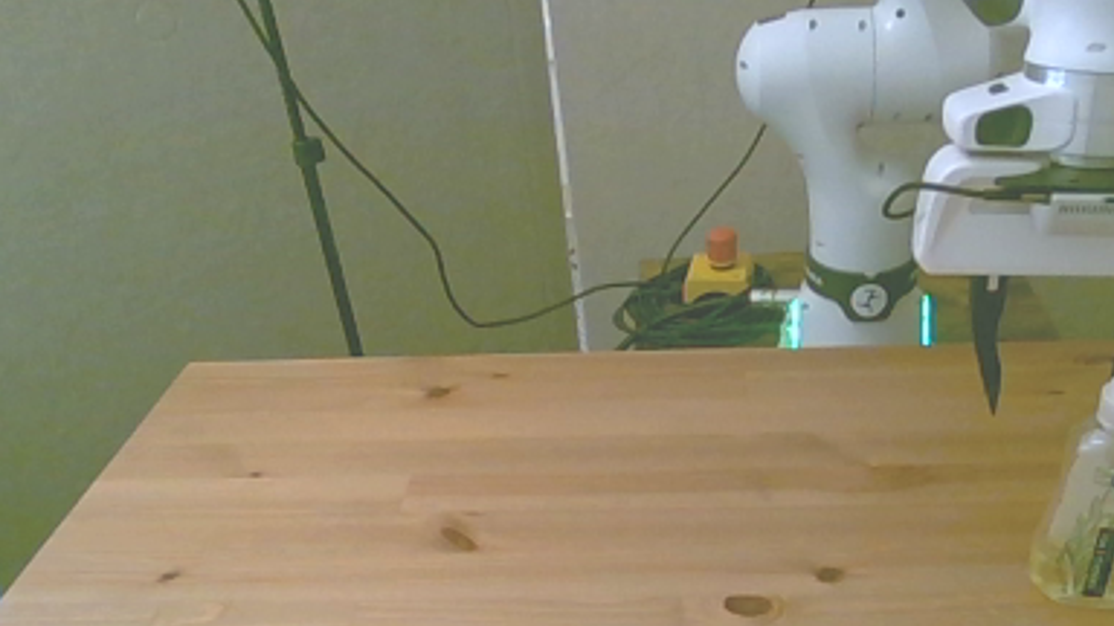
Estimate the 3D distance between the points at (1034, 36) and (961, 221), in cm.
11.0
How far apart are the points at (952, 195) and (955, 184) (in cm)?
0.8
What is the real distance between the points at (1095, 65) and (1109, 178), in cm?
6.8
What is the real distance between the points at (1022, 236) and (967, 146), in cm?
7.1
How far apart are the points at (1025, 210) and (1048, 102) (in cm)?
6.9
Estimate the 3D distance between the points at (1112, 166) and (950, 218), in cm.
9.5
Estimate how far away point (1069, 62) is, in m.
0.63
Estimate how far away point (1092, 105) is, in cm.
63.0
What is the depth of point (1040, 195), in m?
0.68
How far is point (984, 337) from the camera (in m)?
0.73
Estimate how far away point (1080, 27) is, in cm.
62.1
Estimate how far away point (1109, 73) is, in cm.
63.2
